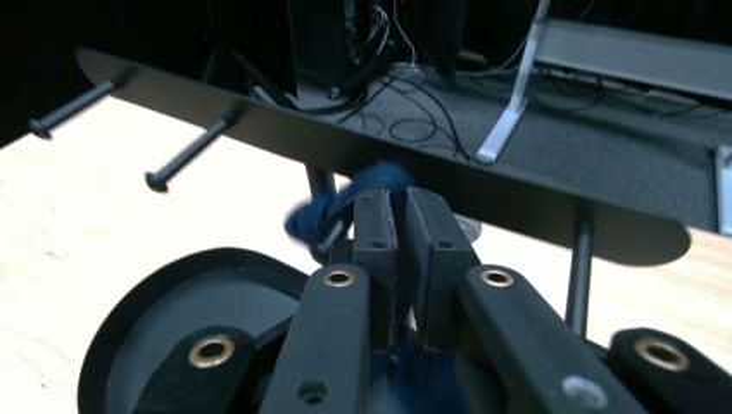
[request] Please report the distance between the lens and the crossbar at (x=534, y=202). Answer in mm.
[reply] Approximately 113 mm.
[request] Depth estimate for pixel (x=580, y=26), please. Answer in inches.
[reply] Approximately 49.8 in.
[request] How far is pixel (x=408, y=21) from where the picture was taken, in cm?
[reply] Approximately 177.3 cm.
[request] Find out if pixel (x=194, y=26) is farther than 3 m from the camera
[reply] Nope.
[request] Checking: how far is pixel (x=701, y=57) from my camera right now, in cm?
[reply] Approximately 118.3 cm.
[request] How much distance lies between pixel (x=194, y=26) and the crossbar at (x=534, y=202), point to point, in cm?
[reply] Approximately 149.8 cm.
